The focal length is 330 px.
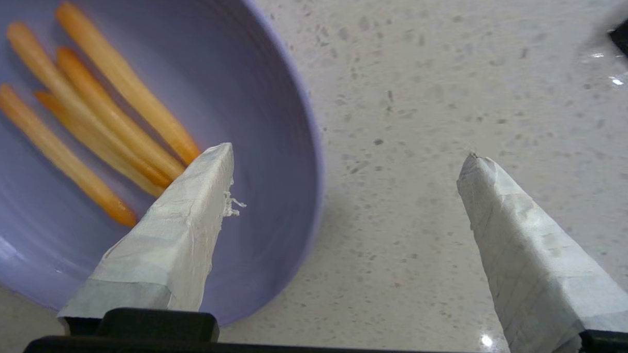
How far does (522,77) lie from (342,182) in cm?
9.0

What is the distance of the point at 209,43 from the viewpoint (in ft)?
0.460

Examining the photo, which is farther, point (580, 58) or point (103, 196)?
point (103, 196)

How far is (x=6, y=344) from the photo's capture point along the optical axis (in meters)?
0.229

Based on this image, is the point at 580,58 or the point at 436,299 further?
the point at 436,299

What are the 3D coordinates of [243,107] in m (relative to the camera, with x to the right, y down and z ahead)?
(-0.032, -0.031, 0.151)

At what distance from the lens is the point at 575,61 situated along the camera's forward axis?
133mm

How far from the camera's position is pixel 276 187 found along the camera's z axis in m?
0.161

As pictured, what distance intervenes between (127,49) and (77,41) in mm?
20

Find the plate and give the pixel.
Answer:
[252, 94]

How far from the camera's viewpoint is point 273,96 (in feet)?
0.473

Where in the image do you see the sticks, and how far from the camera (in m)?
[97, 121], 0.152 m

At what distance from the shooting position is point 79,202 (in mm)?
177

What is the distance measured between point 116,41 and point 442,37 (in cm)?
13.7

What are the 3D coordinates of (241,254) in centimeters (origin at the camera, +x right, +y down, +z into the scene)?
(-3.9, 4.2, 17.9)

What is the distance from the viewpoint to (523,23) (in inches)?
5.10

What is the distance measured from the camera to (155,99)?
0.150m

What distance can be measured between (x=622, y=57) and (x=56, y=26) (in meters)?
0.232
